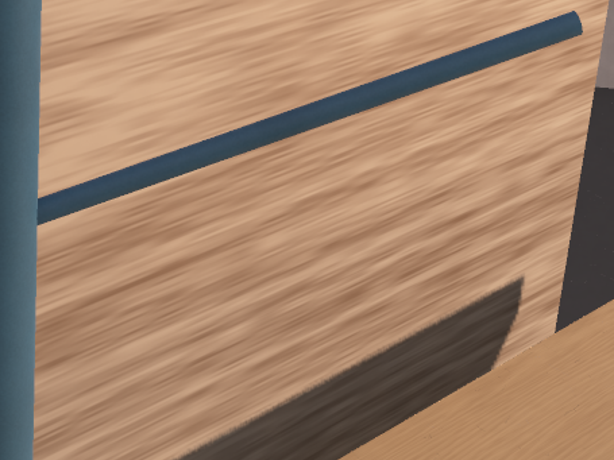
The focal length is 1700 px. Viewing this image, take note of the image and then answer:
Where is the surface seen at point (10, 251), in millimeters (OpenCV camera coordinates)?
(-83, 6, 471)

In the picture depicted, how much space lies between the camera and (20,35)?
446 millimetres

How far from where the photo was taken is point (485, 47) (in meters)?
0.491

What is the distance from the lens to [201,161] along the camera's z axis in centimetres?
48.3

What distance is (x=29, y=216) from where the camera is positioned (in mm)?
472

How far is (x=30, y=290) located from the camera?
483mm

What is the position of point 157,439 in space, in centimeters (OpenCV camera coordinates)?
(-8.5, 11.8, 96.1)

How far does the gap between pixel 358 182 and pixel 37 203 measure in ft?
1.856

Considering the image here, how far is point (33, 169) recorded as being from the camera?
468 millimetres

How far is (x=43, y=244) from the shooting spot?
32.82 inches

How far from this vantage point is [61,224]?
83.9 cm

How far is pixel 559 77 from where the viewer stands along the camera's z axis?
1.181 metres

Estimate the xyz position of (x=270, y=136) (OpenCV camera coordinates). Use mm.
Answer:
(-10, -27, 485)
